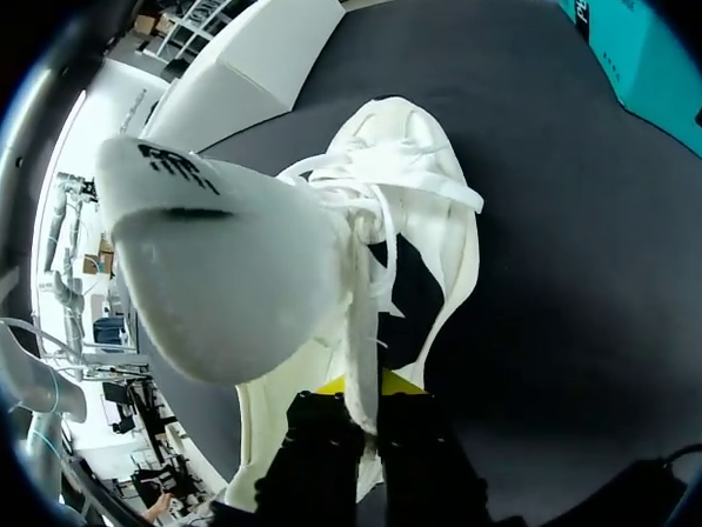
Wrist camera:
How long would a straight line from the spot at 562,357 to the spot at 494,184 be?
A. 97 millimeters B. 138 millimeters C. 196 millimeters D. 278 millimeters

B. 138 millimeters

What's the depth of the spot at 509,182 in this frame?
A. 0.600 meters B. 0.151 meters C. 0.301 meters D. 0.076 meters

B. 0.151 meters

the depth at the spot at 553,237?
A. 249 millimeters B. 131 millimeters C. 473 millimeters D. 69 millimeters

B. 131 millimeters

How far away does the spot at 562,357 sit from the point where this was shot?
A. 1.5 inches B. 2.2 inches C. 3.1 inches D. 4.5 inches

D. 4.5 inches

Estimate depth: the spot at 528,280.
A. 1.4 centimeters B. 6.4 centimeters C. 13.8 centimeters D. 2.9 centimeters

C. 13.8 centimeters

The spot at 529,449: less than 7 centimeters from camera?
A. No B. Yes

A. No

